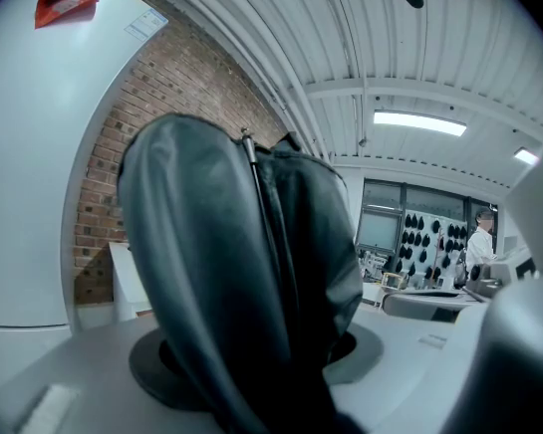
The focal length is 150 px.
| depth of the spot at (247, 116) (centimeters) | 136.0 |
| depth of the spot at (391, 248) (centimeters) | 264.1 |
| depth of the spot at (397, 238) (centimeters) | 262.4 |
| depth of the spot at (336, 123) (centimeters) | 220.4 |
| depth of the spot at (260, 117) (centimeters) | 153.4 |
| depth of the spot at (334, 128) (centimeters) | 233.7 |
